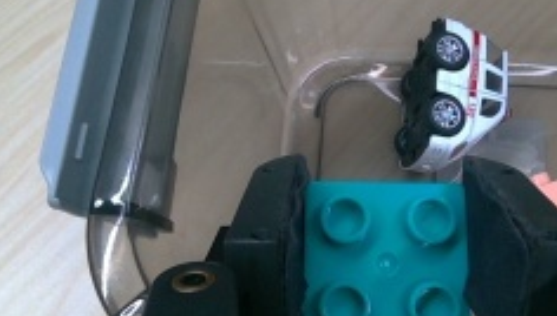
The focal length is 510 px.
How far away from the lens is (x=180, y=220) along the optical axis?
13.7 centimetres

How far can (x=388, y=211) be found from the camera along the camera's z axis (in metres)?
0.105

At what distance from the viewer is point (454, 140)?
0.194m

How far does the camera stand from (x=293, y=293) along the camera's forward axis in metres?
0.086

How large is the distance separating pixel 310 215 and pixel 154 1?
0.074 m

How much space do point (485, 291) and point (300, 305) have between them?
3.3 centimetres

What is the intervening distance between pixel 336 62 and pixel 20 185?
170mm

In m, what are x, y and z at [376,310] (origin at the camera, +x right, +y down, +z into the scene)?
(0.019, 0.030, 0.097)

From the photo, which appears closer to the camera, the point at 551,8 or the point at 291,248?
the point at 291,248

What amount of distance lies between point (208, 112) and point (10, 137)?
0.166 meters

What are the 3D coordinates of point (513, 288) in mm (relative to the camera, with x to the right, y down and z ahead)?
(37, 21, 76)

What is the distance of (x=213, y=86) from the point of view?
164mm

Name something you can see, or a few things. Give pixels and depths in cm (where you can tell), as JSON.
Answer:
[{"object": "teal four-stud brick", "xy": [383, 267], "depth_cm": 10.1}, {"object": "white toy car", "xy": [454, 93], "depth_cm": 19.8}, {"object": "clear plastic bin", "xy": [192, 69]}]

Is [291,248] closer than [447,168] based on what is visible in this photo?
Yes

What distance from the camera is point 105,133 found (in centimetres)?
14.0

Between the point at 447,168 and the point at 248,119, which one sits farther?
the point at 447,168

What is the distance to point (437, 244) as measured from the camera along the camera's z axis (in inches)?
3.94

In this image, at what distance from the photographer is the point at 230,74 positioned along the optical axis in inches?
6.99
